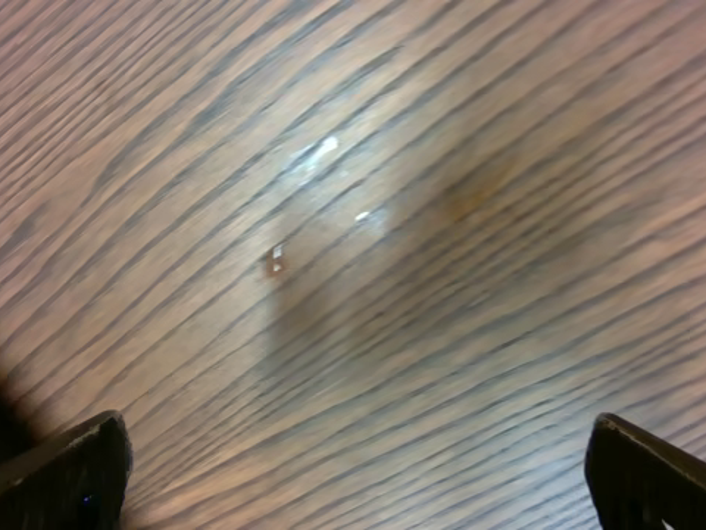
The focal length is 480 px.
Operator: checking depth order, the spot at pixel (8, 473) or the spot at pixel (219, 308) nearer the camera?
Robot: the spot at pixel (8, 473)
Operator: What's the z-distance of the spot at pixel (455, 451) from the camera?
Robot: 18.0 centimeters
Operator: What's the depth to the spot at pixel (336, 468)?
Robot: 18.7 centimeters
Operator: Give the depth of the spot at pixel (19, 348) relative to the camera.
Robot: 19.2 centimeters
